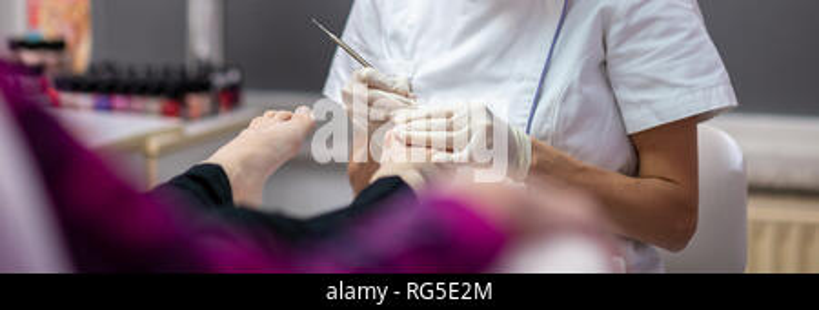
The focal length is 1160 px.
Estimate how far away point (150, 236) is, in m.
1.004
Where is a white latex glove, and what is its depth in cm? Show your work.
Position in the image: (466, 137)
Opposite edges: (395, 117), (530, 157)
Size in the image = sqrt((530 - 395)^2 + (157 - 117)^2) = 141 px
True size ≈ 19.0 cm
Distance from the camera = focal length * true size / size in the image = 1160 * 19.0 / 141 = 156.3 cm
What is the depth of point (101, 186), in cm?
97.9
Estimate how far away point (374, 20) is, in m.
2.228
